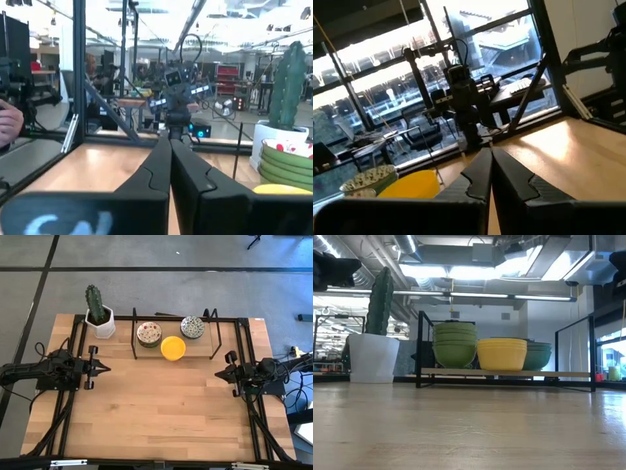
| closest between the pale marking at (33,225) and pixel (297,30) | The pale marking at (33,225). |
| camera-to-pixel (76,158) distance | 64.9 cm. |
| depth gap pixel (151,31) vs pixel (289,76) | 328.5 cm. |
| pixel (181,181) z-depth | 7.8 cm. |
| pixel (163,182) camera range | 6.2 cm. |
| pixel (235,14) depth | 384.6 cm. |
